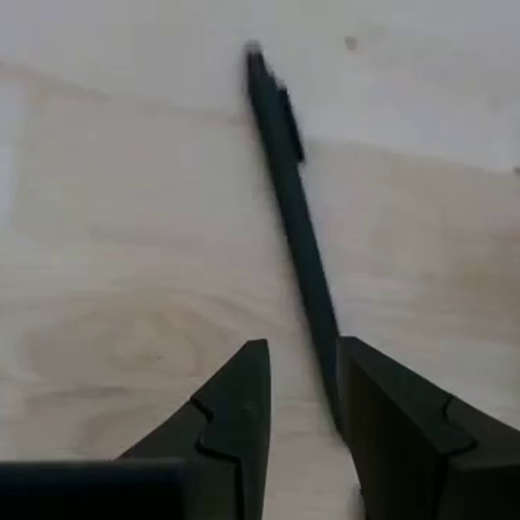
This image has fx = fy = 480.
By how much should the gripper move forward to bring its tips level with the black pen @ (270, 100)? The black pen @ (270, 100) is 8.0 cm ahead.
